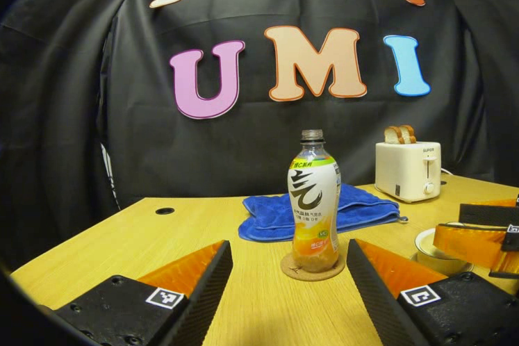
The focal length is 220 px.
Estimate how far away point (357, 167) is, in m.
0.765
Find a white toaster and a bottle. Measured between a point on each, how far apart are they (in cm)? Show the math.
White toaster: pixel (408, 162), depth ≈ 49.9 cm
Bottle: pixel (315, 176), depth ≈ 23.0 cm
Gap in the image plane ≈ 27.2 cm
Depth gap = 49.9 - 23.0 = 26.9 cm
Straight-line distance = sqrt(gap in the image plane^2 + depth gap^2) = sqrt(27.2^2 + 26.9^2) = 38.3 cm
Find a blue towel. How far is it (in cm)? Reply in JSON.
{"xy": [364, 210], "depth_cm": 41.8}
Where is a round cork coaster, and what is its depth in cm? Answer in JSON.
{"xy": [297, 273], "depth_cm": 24.9}
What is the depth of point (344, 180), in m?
0.764
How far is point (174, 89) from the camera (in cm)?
70.5
